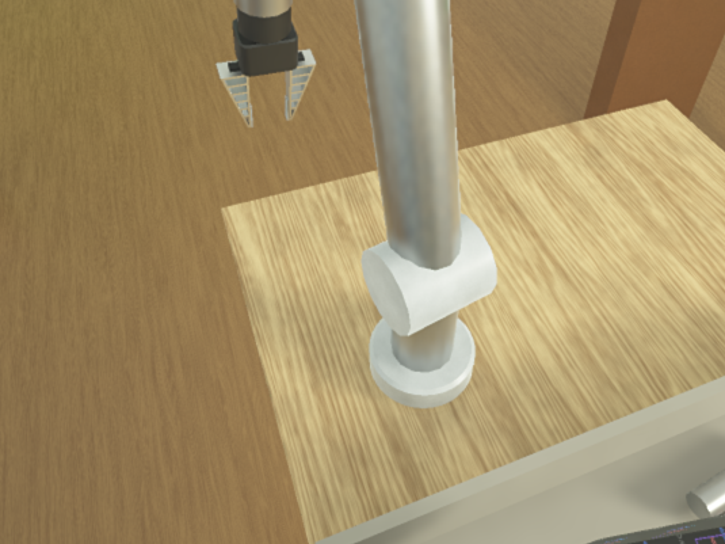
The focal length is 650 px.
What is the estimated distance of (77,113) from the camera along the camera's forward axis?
2534 mm

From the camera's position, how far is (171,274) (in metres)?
2.009

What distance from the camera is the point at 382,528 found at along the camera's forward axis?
54.0 cm

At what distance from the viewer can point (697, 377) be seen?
70.1cm

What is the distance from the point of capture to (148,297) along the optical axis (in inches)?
76.99

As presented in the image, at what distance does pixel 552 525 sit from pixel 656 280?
335 mm

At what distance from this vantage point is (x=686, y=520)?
60.8 centimetres

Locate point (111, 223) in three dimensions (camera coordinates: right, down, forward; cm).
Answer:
(-82.6, -16.4, 215.3)

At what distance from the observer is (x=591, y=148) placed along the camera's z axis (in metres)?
0.937

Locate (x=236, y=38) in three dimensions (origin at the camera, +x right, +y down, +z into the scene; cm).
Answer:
(-14.4, -26.7, 73.1)

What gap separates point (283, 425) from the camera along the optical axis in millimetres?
679

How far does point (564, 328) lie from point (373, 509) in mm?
294

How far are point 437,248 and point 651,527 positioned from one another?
325mm

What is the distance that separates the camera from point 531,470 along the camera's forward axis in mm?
566

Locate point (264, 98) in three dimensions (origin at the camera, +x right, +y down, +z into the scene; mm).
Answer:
(-391, -695, 2568)
